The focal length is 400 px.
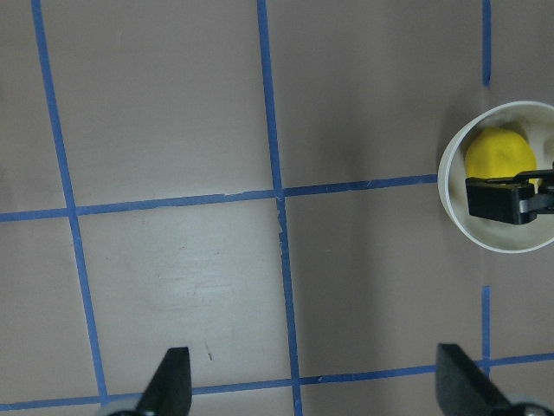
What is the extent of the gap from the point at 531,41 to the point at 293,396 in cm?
50.3

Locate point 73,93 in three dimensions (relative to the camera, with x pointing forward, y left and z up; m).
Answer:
(0.443, 0.228, 0.129)

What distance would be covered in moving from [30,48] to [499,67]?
1.698 feet

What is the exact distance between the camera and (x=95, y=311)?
0.486 meters

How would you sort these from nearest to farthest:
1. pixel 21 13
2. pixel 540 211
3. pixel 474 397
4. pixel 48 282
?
1. pixel 474 397
2. pixel 540 211
3. pixel 21 13
4. pixel 48 282

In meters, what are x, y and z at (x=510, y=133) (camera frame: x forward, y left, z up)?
(0.415, -0.239, 0.078)

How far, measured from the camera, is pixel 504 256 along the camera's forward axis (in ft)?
1.588

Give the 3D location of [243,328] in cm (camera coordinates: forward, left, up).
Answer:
(49.3, 4.4, -14.6)

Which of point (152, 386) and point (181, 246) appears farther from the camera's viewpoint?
point (181, 246)

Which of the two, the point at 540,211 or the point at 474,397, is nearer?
the point at 474,397

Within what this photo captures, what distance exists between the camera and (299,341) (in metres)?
0.497

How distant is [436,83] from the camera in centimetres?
44.9

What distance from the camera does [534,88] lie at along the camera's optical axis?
45.3cm

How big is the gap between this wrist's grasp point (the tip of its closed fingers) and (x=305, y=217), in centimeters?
31.6

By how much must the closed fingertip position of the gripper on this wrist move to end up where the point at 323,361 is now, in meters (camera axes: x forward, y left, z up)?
(0.342, -0.043, -0.133)

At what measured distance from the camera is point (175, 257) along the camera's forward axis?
477 millimetres

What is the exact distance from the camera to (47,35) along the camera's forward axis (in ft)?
1.418

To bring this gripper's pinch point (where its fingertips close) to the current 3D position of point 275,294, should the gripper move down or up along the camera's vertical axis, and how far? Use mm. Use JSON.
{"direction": "down", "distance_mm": 45}

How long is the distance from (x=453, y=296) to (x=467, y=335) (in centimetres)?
5.6

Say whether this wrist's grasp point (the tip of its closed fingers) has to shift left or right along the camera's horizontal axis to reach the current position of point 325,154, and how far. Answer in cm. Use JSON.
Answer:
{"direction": "right", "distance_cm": 4.0}

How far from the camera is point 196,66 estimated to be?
1.446 feet

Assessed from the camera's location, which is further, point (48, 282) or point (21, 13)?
point (48, 282)

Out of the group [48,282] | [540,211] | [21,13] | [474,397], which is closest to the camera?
[474,397]

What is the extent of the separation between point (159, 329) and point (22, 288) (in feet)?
0.555

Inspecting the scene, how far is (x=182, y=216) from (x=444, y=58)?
1.133ft

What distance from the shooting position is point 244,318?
49.1cm

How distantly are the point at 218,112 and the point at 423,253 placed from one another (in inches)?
11.49
